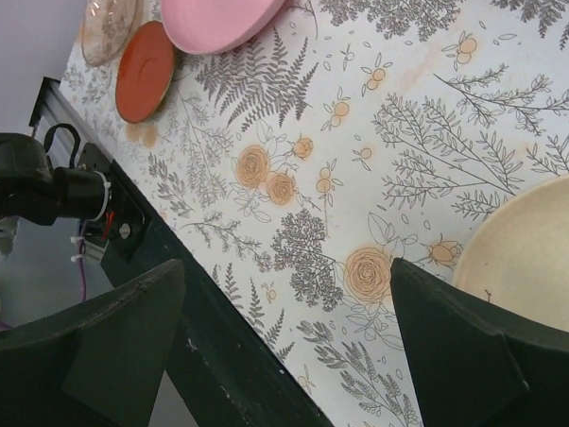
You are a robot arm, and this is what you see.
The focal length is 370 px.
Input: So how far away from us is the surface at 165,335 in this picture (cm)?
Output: It's about 12.6 centimeters away.
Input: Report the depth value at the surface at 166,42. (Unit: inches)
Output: About 16.4 inches from the camera.
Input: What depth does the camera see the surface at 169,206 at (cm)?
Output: Approximately 41.2 centimeters.
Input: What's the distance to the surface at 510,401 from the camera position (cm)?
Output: Roughly 6.6 centimeters from the viewpoint.
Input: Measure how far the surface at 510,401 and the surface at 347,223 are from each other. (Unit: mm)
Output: Estimated: 214 millimeters.
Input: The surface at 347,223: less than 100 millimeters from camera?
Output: no
